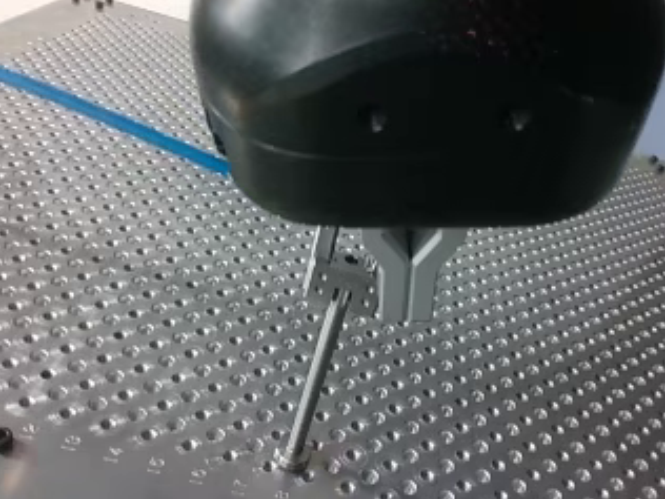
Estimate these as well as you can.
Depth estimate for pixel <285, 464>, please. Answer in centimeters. 31.5 cm
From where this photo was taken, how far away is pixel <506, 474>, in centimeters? 34.5 cm
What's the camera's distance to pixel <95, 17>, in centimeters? 78.9 cm
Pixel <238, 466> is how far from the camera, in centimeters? 31.1 cm
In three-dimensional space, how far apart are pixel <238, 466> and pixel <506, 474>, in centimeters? 14.6 cm
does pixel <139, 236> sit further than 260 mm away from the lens yep
